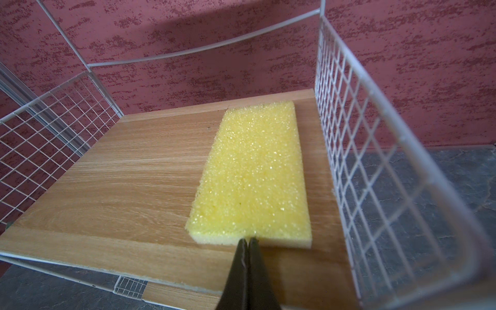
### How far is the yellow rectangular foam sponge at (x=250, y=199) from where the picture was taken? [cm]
Approx. 10.7 centimetres.

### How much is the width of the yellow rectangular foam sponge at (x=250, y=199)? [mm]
Approx. 71 millimetres.

